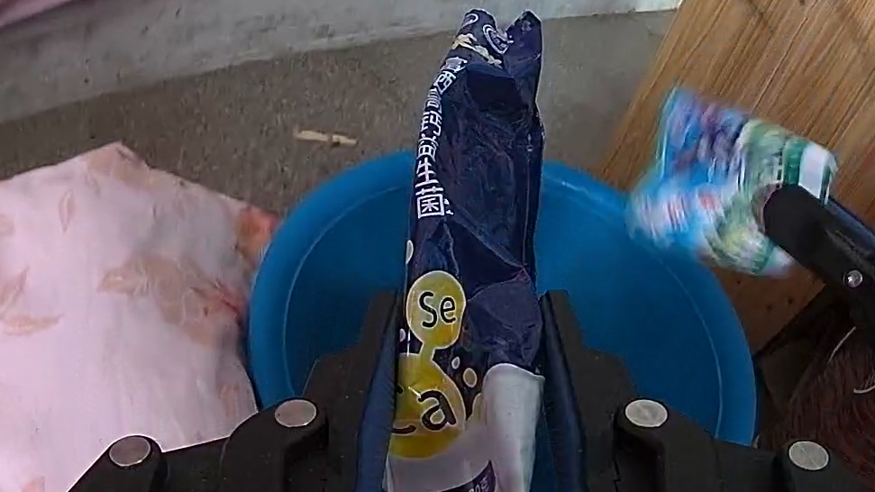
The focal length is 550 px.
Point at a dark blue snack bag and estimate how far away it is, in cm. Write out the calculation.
Location: (476, 246)
Edge pixels: (403, 299), (541, 310)
Apparent size = √((541 - 403)² + (310 - 299)²) = 138 px
Actual size ≈ 2.9 cm
Depth = focal length · actual size / apparent size = 550 · 2.9 / 138 = 11.6 cm
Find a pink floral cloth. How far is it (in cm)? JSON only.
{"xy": [12, 282], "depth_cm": 16.3}
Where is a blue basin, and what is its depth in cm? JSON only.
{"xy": [719, 363], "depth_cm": 28.1}
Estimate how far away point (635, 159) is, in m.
0.818
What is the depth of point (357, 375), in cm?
8.9
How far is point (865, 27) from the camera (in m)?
0.518
